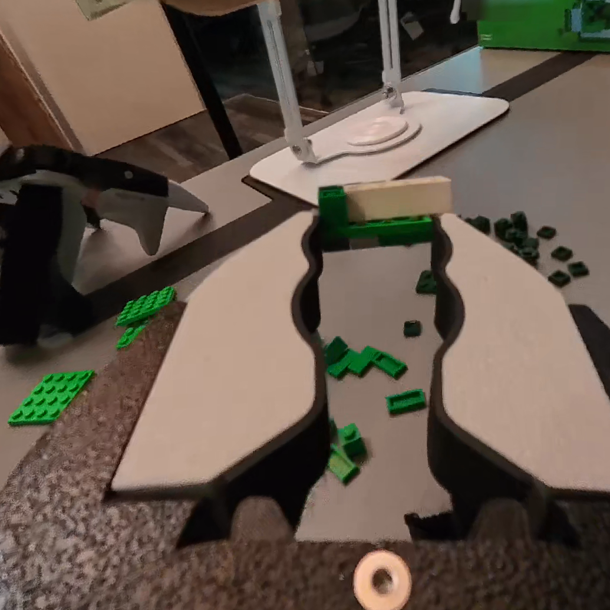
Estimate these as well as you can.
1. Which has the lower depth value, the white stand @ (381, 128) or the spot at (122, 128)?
The white stand @ (381, 128).
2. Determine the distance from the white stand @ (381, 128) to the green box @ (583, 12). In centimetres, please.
26.6 cm.
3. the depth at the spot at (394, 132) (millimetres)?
416 mm.
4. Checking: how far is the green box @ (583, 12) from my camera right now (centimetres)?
43.7 cm.
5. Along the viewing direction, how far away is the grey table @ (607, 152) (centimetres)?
29.9 cm.
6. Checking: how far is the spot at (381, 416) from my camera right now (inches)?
8.1 in.
